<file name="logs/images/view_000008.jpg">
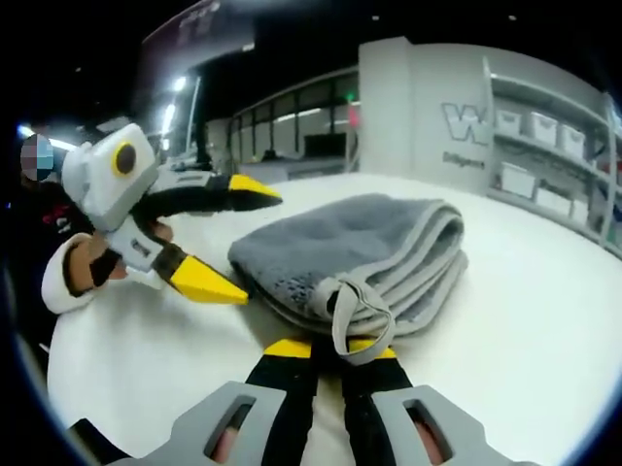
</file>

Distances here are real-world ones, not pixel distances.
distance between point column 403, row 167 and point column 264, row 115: 4.09 meters
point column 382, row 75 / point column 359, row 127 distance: 0.83 meters
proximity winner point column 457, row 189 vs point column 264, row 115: point column 457, row 189
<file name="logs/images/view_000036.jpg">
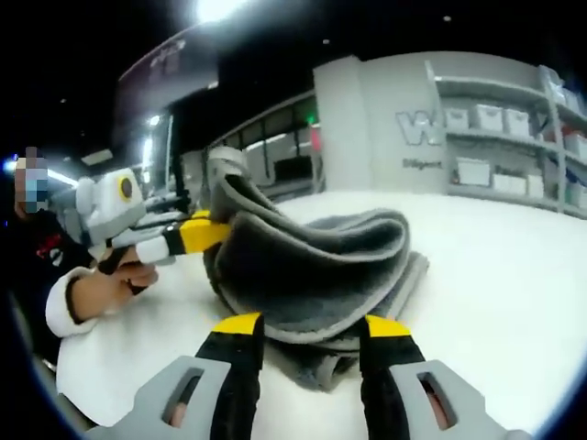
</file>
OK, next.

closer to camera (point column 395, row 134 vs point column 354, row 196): point column 354, row 196
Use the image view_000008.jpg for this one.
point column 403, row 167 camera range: 2.26 meters
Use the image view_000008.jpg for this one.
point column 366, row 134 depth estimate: 2.38 meters
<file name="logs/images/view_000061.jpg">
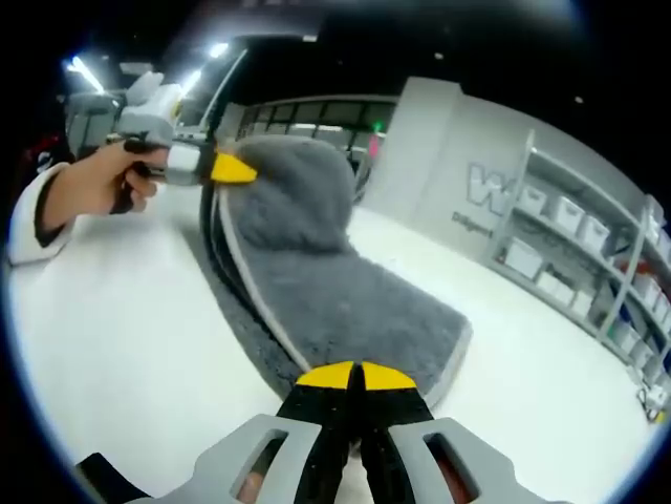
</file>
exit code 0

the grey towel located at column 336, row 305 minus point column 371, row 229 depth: -0.46 meters
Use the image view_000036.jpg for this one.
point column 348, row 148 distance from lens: 2.42 meters
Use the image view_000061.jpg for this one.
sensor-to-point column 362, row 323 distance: 0.15 meters
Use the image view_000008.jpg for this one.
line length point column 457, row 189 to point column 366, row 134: 1.33 meters
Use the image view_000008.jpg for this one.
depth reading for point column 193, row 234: 0.31 meters
